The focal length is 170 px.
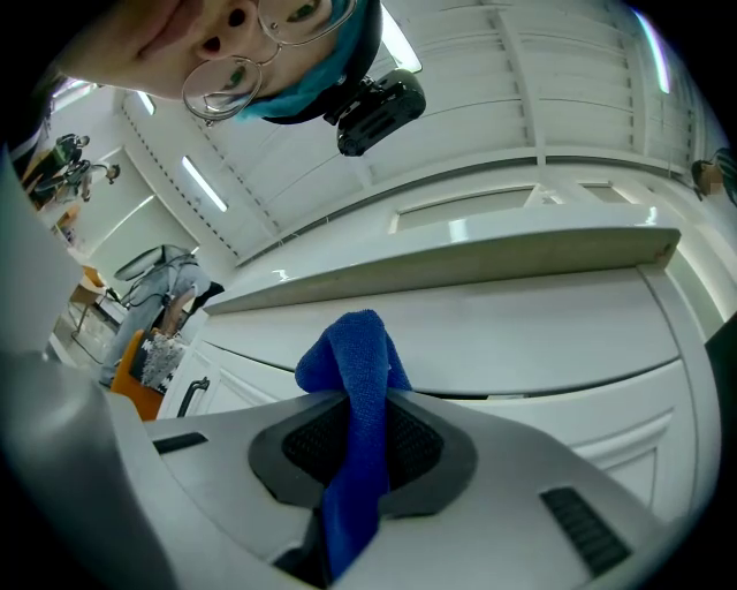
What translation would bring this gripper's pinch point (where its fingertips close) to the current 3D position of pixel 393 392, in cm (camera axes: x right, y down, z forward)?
(2.1, -0.1, -1.3)

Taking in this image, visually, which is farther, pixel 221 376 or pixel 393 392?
pixel 221 376

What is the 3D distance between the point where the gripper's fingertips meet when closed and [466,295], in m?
0.11

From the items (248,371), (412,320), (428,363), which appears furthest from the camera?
(248,371)

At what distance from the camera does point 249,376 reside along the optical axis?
19.4 cm

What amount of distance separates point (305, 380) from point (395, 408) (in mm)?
65

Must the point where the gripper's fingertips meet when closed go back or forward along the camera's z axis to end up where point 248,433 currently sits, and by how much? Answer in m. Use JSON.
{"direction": "back", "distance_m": 0.062}

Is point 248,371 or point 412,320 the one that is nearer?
point 412,320

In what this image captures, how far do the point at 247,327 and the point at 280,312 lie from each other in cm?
9.3

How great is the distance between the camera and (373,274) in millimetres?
170

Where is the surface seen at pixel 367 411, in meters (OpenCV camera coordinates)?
(0.000, 0.060, 0.085)

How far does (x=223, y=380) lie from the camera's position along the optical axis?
221 millimetres

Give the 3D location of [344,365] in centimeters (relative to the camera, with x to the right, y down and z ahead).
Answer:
(-1.3, 3.7, 9.5)

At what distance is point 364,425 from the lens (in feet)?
0.27

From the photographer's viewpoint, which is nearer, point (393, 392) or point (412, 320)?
point (393, 392)

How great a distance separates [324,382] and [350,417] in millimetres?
32

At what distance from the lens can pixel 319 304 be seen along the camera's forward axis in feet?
0.71

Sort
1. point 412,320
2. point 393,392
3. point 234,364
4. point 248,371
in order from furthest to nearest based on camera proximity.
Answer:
point 234,364 → point 248,371 → point 412,320 → point 393,392

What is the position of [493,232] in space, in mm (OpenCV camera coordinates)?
(93, -52, 109)

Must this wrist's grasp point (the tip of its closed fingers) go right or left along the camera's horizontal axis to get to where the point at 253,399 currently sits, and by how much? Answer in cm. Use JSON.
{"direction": "left", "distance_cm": 13.2}

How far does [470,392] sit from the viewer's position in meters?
0.09

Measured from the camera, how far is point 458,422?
0.06m

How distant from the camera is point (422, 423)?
6.3 centimetres

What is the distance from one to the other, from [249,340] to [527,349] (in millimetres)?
338

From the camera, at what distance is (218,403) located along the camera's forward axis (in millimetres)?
199

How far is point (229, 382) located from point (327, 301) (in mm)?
204
